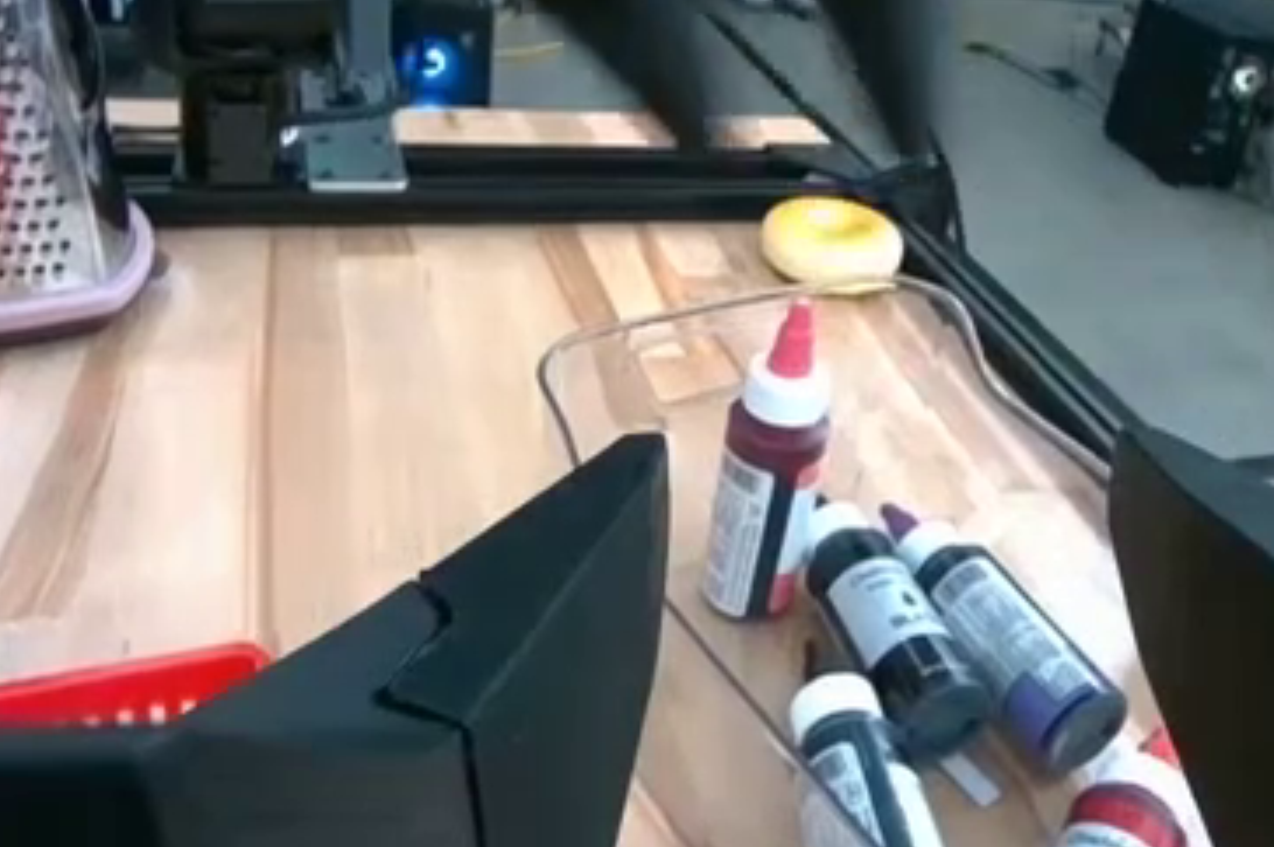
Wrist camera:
<question>What's the grasp width for the small bottle seen at (782, 414) in centimetres? Digits only.</question>
<answer>3.3</answer>
<question>Depth to the small bottle seen at (782, 414), please. (Unit: centimetres) Digits only.</question>
<answer>37.5</answer>
